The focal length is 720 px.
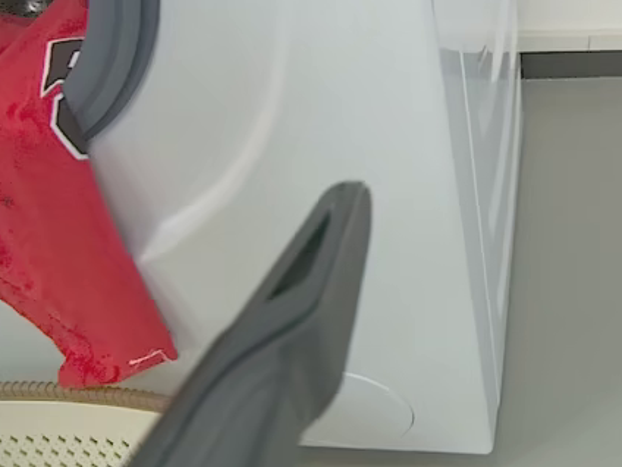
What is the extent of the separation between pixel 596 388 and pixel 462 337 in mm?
219

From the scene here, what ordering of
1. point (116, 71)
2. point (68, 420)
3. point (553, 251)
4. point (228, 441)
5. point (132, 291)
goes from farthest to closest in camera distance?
point (553, 251) > point (68, 420) > point (132, 291) > point (116, 71) > point (228, 441)

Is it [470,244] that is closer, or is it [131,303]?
[470,244]

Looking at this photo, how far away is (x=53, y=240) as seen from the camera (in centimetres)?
48.9

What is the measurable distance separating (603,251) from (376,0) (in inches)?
20.12

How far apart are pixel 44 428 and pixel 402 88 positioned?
40.4 centimetres

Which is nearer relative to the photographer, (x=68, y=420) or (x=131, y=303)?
(x=131, y=303)

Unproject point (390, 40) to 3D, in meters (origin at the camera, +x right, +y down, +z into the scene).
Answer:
(0.036, -0.091, 0.336)

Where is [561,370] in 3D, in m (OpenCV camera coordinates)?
(0.227, 0.128, 0.647)

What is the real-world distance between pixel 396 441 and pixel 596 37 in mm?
619

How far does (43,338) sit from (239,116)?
0.271m

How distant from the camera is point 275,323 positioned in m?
0.090

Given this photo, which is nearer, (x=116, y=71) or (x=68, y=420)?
(x=116, y=71)

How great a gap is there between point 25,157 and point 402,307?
9.32 inches

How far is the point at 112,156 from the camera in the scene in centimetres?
47.3

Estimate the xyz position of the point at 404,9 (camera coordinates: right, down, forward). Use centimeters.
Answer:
(4.1, -10.2, 32.2)

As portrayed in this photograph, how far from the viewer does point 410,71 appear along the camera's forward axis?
345 mm

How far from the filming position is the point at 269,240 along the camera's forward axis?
45.8 centimetres

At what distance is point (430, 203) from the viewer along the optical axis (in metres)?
0.404

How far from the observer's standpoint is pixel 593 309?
684 mm

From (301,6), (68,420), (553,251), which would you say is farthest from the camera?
(553,251)

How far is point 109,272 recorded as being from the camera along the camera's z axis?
1.615ft

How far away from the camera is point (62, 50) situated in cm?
46.2
